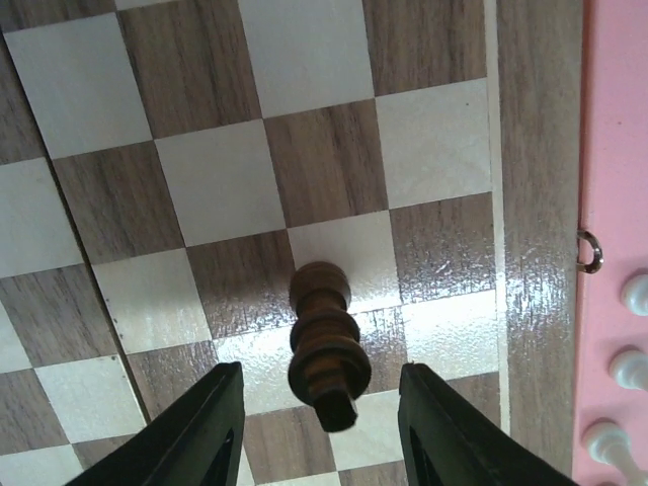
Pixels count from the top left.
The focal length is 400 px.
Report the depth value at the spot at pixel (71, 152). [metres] 0.105 metres.
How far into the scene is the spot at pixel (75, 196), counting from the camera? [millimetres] 108 millimetres.
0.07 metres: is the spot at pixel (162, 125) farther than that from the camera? Yes.
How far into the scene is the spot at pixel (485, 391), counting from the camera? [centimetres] 13.4 centimetres.
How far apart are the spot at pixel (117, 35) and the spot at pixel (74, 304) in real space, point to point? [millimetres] 76 millimetres.
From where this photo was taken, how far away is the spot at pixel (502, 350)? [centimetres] 12.9 centimetres.
